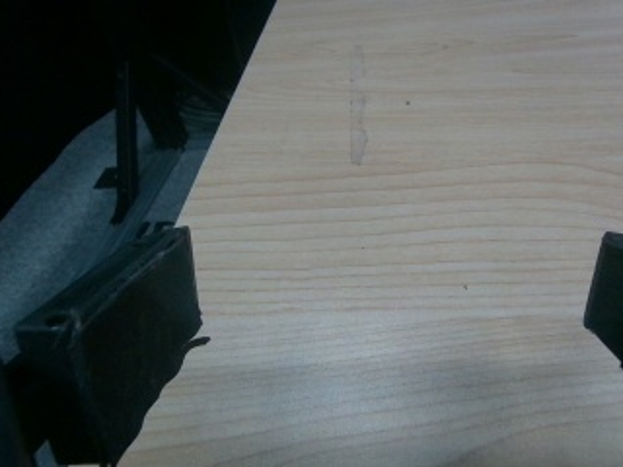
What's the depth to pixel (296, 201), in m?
0.195 m or so.
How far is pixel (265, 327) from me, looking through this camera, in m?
Its depth is about 0.149 m.
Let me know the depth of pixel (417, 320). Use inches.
Around 5.6 in.
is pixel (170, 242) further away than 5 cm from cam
yes
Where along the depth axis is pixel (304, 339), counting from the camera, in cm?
I'd say 14.3 cm.
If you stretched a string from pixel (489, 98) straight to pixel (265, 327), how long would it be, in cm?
About 18.8 cm.
